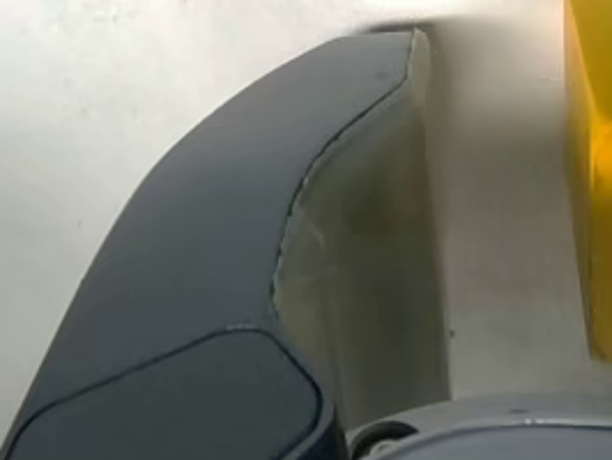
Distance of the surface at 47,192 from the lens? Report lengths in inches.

6.8in

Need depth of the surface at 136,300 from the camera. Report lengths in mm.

83mm

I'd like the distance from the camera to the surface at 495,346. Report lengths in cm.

18.0cm

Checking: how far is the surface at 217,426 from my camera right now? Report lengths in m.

0.071m

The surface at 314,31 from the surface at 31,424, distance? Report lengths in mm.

85mm

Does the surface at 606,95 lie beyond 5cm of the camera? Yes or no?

yes

